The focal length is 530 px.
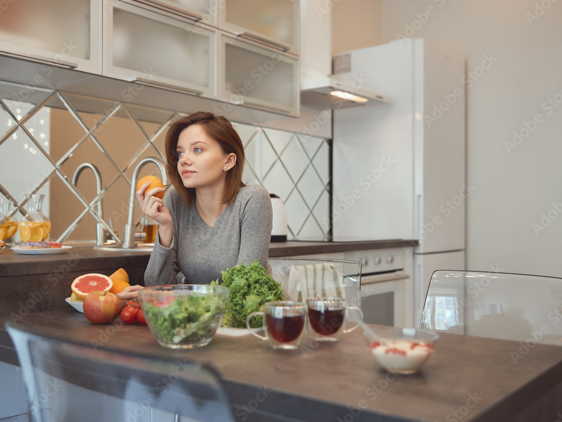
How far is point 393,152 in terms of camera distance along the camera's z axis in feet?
11.1

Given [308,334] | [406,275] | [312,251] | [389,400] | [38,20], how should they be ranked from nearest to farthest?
1. [389,400]
2. [308,334]
3. [38,20]
4. [312,251]
5. [406,275]

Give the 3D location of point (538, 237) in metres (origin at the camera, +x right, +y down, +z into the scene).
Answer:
(1.66, 0.17, 3.40)

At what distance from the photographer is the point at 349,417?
0.68 meters

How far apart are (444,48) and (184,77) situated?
196 cm

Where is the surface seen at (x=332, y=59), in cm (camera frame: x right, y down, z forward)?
(36, -105, 368)

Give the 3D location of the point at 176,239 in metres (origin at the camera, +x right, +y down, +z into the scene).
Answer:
(-0.34, 0.09, 1.72)

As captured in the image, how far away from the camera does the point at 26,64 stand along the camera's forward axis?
186 cm

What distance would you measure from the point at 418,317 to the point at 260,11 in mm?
1974

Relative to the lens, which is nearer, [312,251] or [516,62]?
[312,251]

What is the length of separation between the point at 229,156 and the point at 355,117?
2.03m

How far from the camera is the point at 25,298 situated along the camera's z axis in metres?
1.47

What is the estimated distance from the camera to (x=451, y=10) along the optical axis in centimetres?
381

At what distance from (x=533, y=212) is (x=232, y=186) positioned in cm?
249

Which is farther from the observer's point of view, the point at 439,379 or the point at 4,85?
the point at 4,85

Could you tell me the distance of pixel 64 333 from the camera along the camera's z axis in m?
1.15

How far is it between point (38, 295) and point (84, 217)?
90 cm

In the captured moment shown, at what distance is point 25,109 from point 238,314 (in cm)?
154

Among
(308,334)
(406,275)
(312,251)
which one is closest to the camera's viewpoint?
(308,334)

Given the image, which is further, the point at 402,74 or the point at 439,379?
the point at 402,74

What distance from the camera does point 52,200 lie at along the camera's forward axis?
2.26 meters

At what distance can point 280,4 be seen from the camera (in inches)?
110

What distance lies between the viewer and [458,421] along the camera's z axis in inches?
24.7
